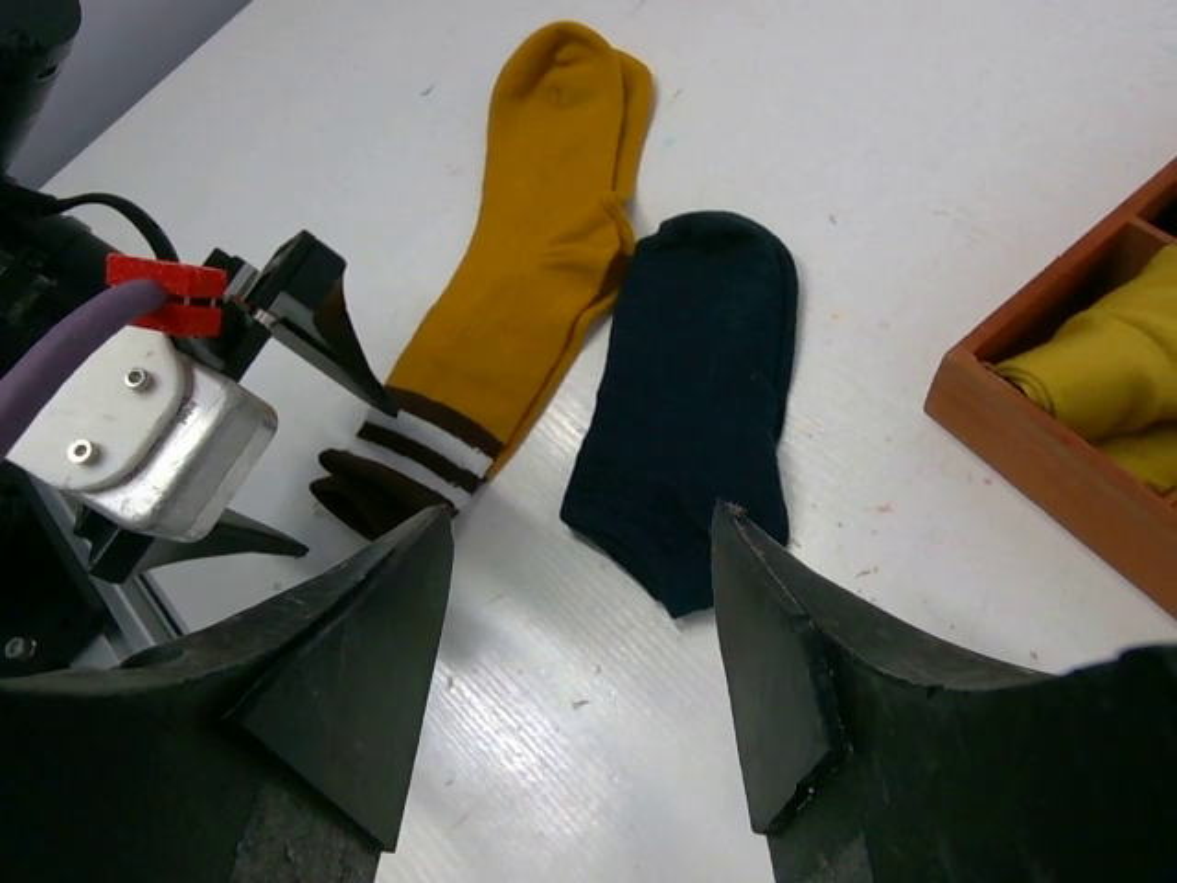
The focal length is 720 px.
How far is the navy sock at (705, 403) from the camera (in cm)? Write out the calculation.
True span: about 17.6 cm
Edges: (654, 595), (754, 224)
Apparent span = sqrt((754 - 654)^2 + (595 - 224)^2) = 384 px
Depth = focal length * true span / apparent span = 720 * 17.6 / 384 = 33.0 cm
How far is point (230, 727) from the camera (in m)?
0.064
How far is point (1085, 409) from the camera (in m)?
0.243
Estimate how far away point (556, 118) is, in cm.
41.8
